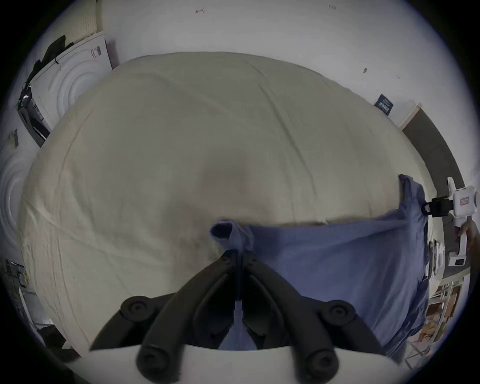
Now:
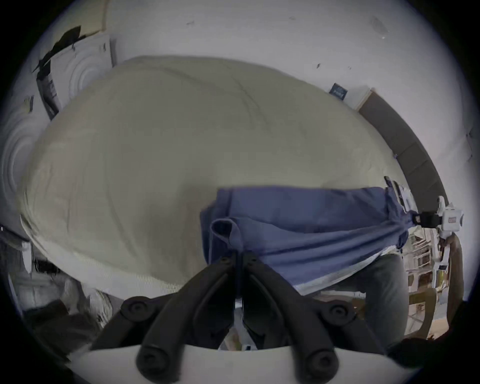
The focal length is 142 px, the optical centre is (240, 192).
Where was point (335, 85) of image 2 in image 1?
[382, 96]
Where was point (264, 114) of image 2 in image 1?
[320, 219]
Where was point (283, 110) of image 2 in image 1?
[349, 183]
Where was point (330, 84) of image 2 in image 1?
[376, 95]
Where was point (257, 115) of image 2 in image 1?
[306, 229]
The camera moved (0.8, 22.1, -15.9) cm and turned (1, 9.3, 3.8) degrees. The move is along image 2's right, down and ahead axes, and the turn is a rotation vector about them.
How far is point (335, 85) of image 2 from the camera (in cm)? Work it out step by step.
Same point in image 1: (382, 96)
Lens distortion: too large to triangulate
Estimated depth: about 80.3 cm
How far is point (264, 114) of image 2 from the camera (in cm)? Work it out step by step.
Same point in image 1: (320, 219)
Lens distortion: too large to triangulate
Estimated depth: about 31.5 cm
